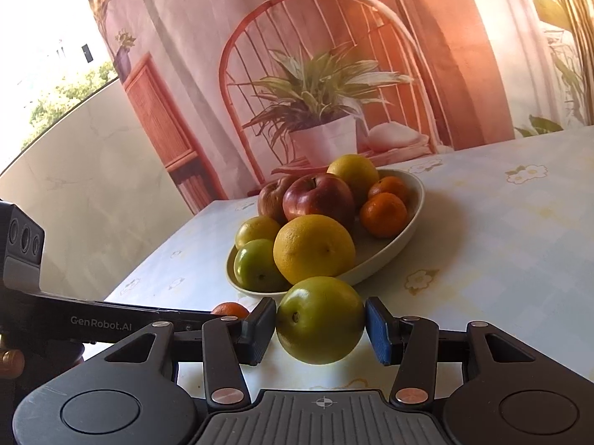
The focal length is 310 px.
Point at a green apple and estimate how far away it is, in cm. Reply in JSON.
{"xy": [320, 320], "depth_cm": 12.7}
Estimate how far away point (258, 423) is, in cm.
4.9
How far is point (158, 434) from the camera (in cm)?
4.1
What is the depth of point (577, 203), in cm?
18.2
